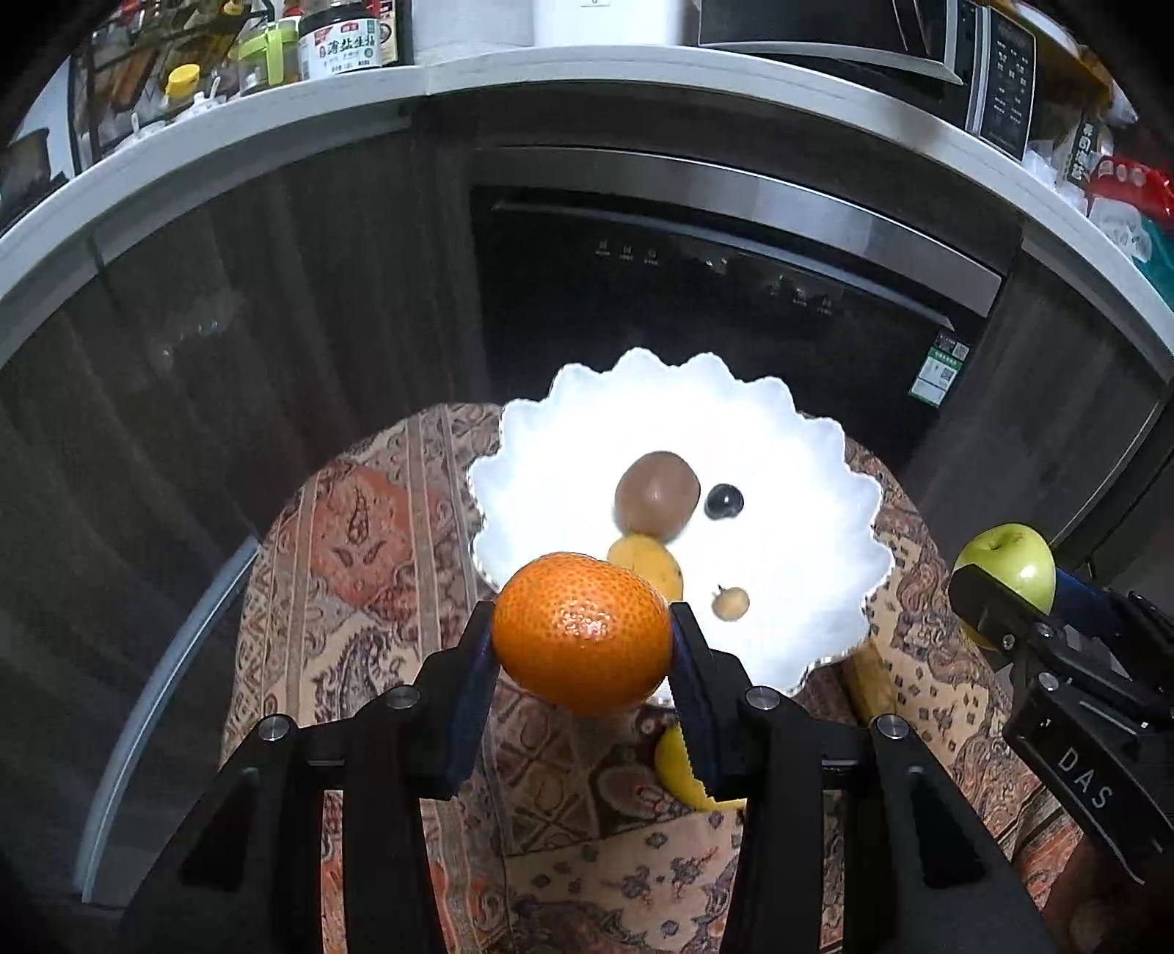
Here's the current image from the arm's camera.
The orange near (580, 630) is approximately 1.7 inches in width.
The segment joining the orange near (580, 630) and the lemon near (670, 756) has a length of 6.3 inches.
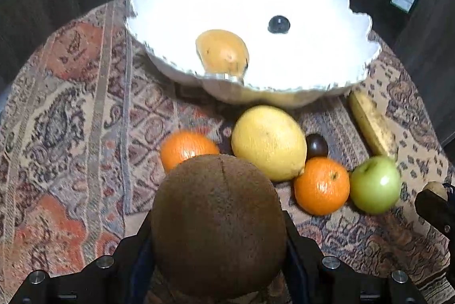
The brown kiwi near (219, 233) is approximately 2.0 inches in width.
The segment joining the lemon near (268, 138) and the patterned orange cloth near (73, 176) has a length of 6.9 inches.
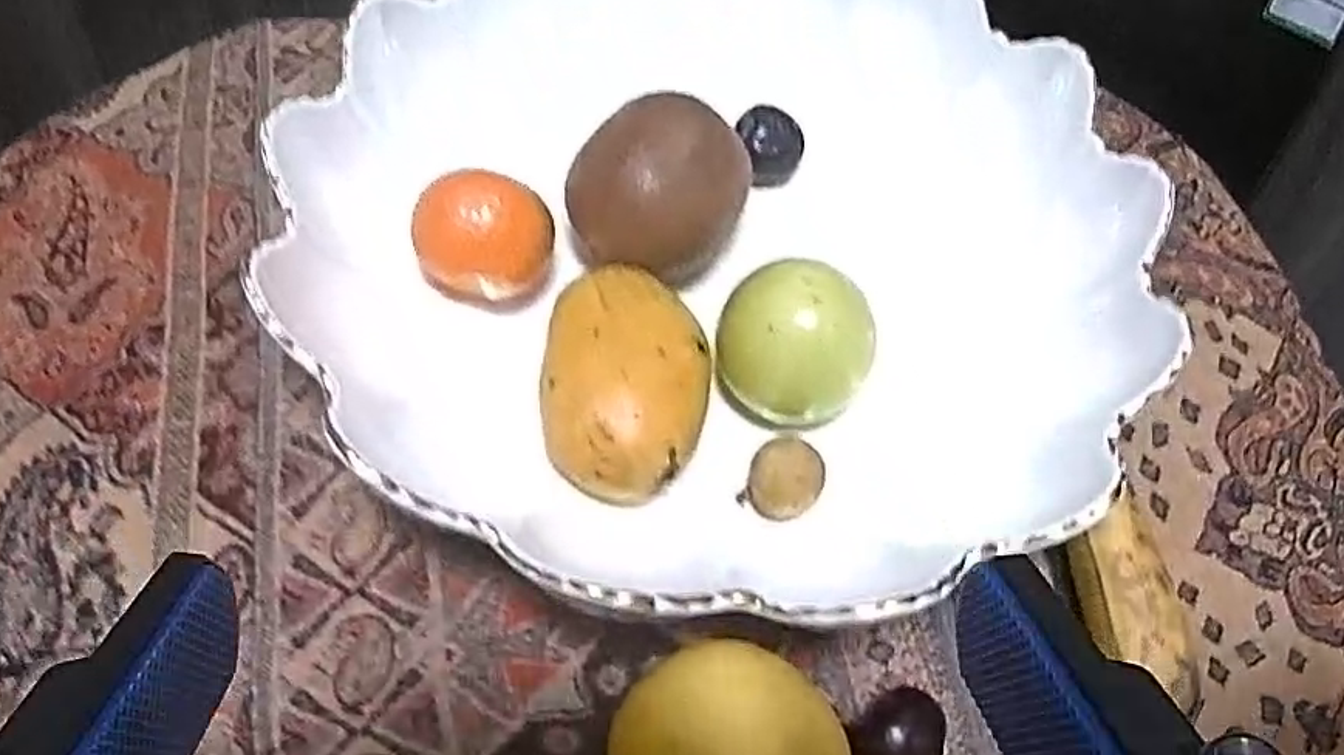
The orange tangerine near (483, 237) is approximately 1.8 inches in width.
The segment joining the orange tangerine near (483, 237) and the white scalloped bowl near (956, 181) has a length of 7.0 inches.
